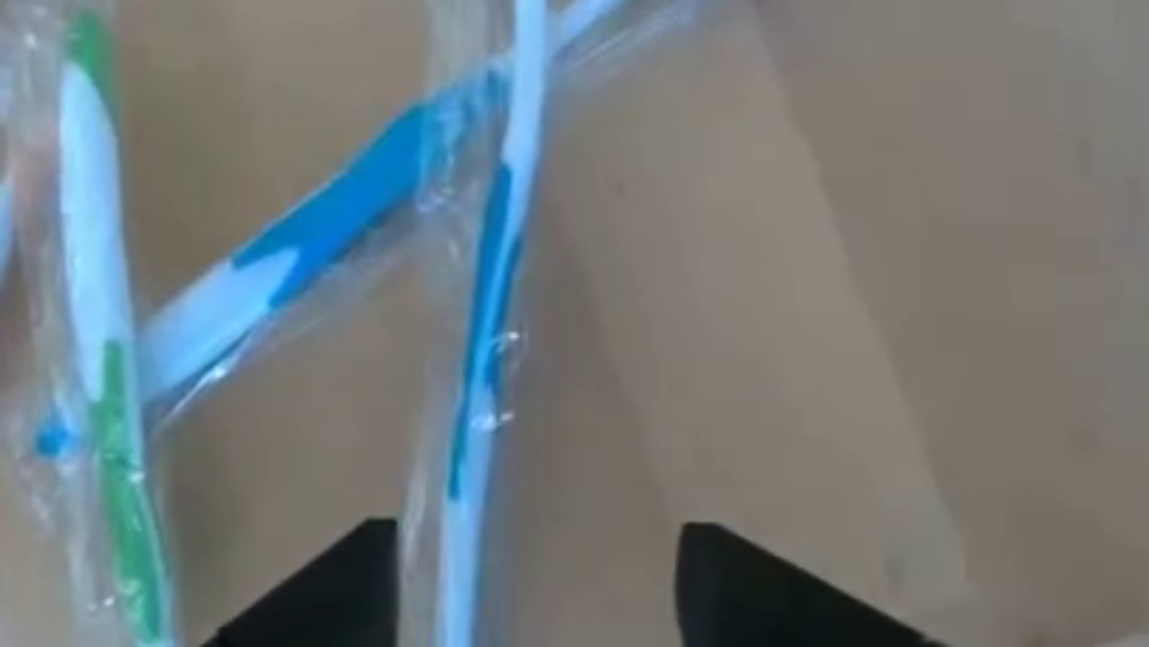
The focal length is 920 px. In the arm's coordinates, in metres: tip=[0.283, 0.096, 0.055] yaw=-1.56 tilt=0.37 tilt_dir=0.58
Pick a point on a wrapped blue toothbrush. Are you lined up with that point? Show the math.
Wrapped blue toothbrush: at (489, 327)
Spot straight below the gripper: (589, 485)
Error right in the image ≈ -0.018 m
Error up in the image ≈ 0.029 m
Image right, in the arm's axes = (cos(yaw), sin(yaw)) = (cos(-1.56), sin(-1.56)) = (0.011, -1.000)
Image up, in the arm's axes = (-sin(yaw), cos(yaw)) = (1.000, 0.011)
Move = error right × image right + error up × image up = -0.018 × (0.011, -1.000) + 0.029 × (1.000, 0.011) = (0.029, 0.018) m
Goal = tip + move = (0.283, 0.096) + (0.029, 0.018) = (0.312, 0.114) m
Length of the move = √(0.029² + 0.018²) = 0.034 m
Lined up (within 0.02 m)? 0.034 ≥ 0.02, so no
